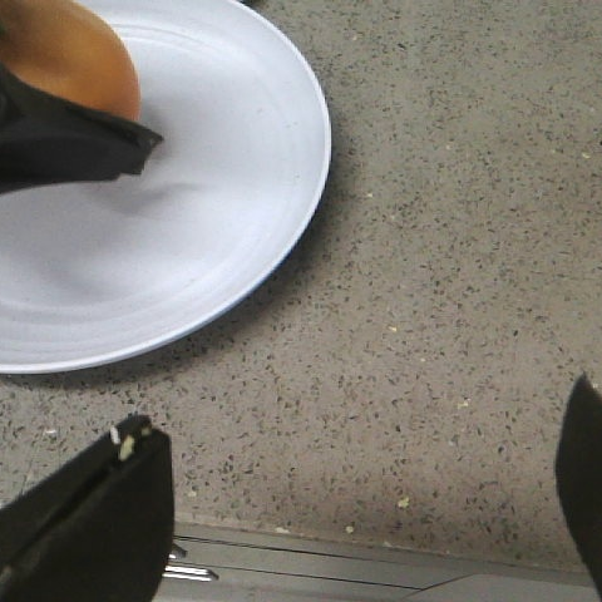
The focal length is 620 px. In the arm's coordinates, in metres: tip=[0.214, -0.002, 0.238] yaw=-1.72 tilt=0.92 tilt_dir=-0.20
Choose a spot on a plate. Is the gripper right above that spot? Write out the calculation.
Plate: at (74, 276)
Going straight down, the gripper lands at: (342, 561)
Offset right in the image ≈ -0.118 m
Offset up in the image ≈ 0.116 m
Image right, in the arm's axes = (cos(yaw), sin(yaw)) = (cos(-1.72), sin(-1.72)) = (-0.149, -0.989)
Image up, in the arm's axes = (-sin(yaw), cos(yaw)) = (0.989, -0.149)
Move = offset right * image right + offset up * image up = -0.118 * (-0.149, -0.989) + 0.116 * (0.989, -0.149) = (0.132, 0.099) m
Target = tip + move = (0.214, -0.002) + (0.132, 0.099) = (0.346, 0.097) m
Distance to move = sqrt(0.132^2 + 0.099^2) = 0.165 m
Lined up (within 0.02 m)? 0.165 >= 0.02, so no
